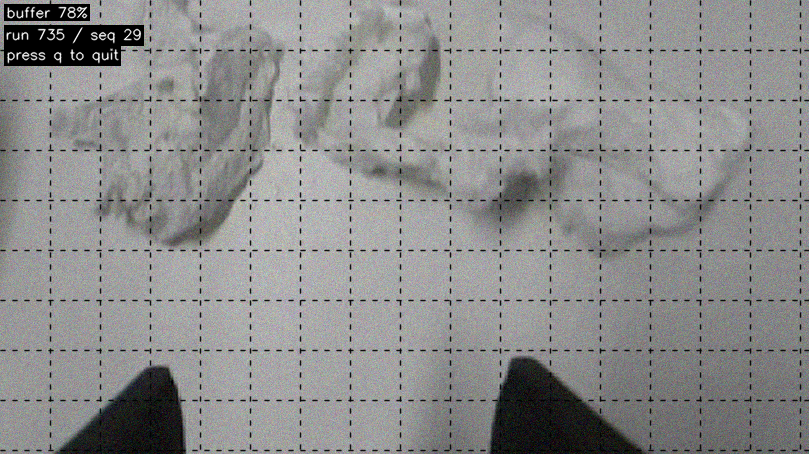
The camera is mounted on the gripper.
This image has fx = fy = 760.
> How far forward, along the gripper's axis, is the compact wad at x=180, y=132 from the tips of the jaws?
Approx. 159 mm.
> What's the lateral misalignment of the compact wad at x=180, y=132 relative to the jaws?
Left 51 mm.
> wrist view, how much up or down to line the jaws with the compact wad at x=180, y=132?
Up 7 mm.
